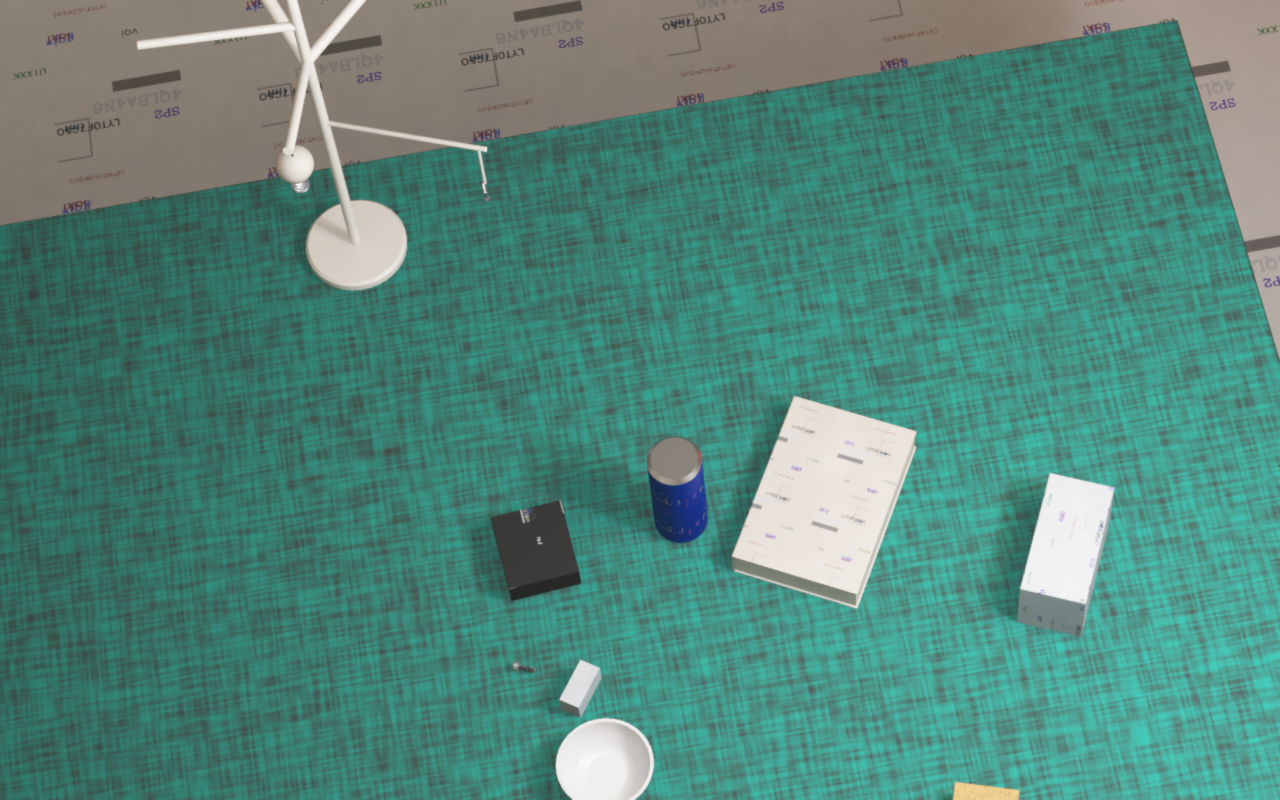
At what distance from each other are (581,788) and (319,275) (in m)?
0.636

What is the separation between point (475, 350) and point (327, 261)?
187mm

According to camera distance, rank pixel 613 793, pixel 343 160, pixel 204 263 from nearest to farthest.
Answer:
pixel 613 793
pixel 204 263
pixel 343 160

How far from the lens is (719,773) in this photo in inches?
122.06

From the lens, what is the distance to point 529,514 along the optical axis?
126.46 inches

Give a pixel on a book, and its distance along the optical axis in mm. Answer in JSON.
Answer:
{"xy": [824, 502], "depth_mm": 3193}

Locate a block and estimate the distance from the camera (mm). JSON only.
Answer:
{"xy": [580, 688], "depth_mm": 3125}

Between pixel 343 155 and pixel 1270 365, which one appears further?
pixel 343 155

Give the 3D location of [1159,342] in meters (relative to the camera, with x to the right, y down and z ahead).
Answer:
(0.523, -0.058, 3.293)

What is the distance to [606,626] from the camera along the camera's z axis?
3.181 metres

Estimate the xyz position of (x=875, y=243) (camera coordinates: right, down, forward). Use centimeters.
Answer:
(24.3, -16.1, 336.9)

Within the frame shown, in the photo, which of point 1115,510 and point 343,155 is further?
point 343,155

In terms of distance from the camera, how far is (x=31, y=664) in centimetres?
320.0

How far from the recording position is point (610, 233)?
3.395m

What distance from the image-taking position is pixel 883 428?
322.8 centimetres

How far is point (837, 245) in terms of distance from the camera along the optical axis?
132.71 inches

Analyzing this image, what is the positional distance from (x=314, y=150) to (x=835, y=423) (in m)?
1.227

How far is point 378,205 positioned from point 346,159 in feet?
2.720

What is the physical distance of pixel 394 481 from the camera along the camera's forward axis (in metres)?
3.272
